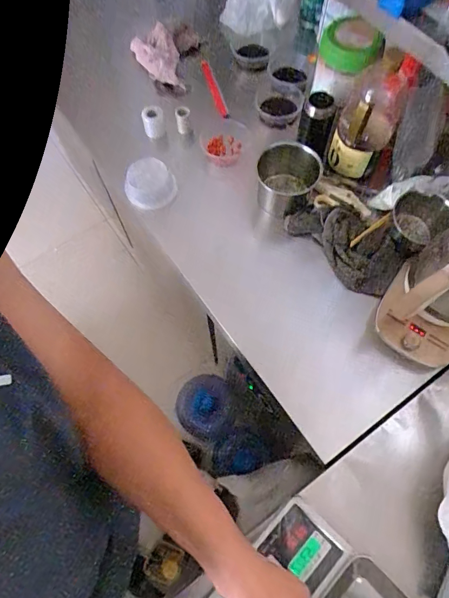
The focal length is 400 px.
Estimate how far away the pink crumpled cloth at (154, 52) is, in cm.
106.5
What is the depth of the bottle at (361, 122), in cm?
79.0
